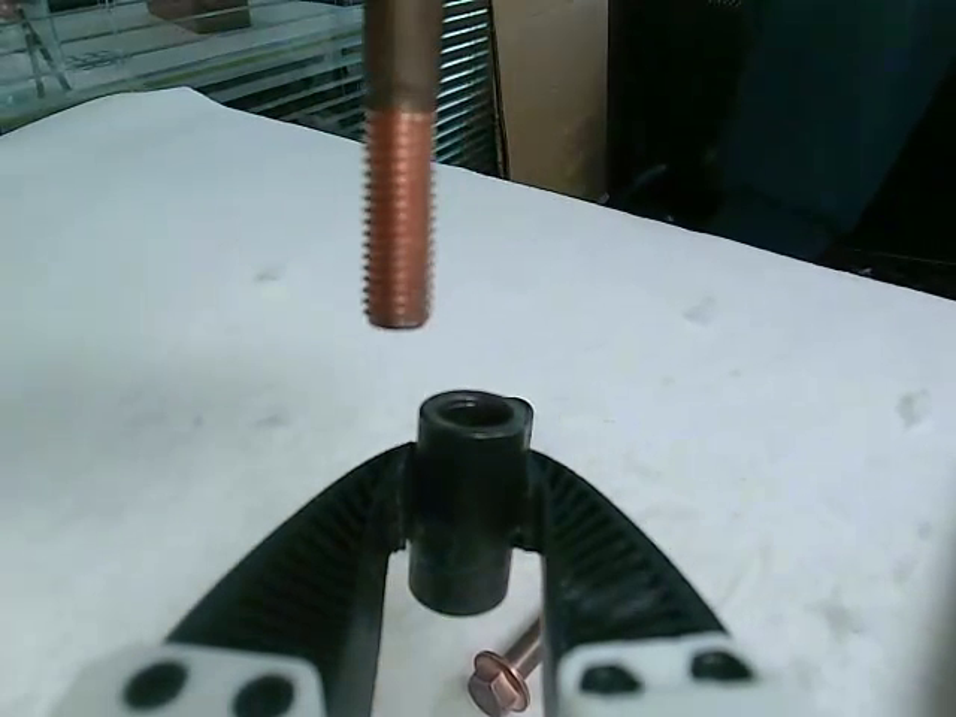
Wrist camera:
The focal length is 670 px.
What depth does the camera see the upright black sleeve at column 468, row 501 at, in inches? 4.6 in
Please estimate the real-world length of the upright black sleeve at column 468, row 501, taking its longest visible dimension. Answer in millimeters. 42 mm
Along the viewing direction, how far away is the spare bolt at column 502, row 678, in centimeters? 19.9 cm
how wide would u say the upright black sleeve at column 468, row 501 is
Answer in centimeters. 2.2 cm
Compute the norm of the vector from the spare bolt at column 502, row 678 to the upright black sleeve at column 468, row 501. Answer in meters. 0.106 m
